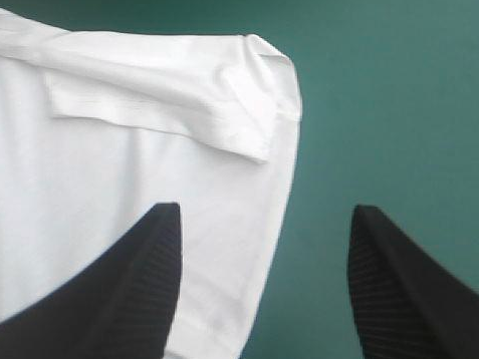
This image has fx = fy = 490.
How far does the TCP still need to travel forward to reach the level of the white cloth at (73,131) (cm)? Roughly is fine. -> 25
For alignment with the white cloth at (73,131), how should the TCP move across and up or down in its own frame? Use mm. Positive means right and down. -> [-145, 78]
